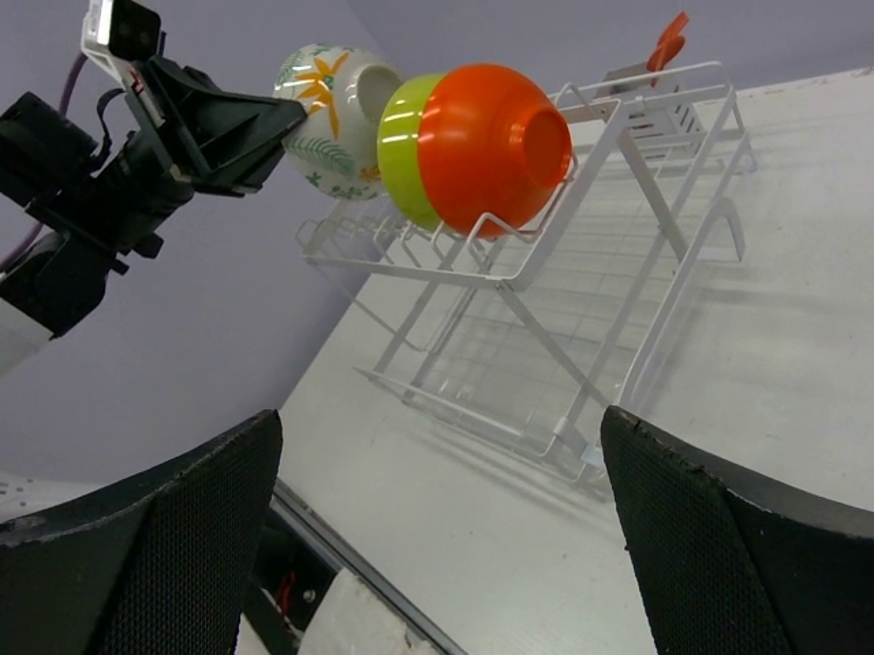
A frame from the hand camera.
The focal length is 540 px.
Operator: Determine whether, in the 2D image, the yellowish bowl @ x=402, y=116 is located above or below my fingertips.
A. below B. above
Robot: B
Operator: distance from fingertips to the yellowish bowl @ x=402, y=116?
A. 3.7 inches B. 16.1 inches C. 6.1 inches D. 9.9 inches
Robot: D
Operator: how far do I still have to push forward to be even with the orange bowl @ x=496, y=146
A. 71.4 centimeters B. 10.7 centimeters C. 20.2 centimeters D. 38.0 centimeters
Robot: C
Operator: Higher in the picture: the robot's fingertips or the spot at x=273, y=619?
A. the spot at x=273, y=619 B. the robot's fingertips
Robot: B
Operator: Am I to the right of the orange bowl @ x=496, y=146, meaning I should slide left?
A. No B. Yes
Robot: A
